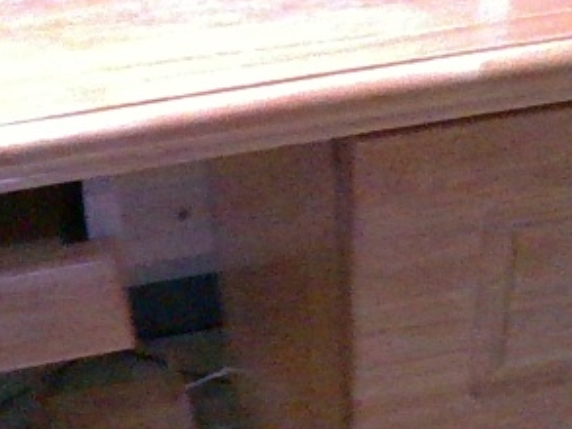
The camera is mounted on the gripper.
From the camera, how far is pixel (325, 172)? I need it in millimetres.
It's 383 millimetres away.
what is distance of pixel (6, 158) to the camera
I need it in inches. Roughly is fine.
Approximately 11 inches.
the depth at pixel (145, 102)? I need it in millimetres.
Depth: 313 millimetres.
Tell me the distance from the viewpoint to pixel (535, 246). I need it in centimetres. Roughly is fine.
It's about 38 centimetres away.
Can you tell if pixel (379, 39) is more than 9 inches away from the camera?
Yep.
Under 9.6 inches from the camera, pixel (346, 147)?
Nope.
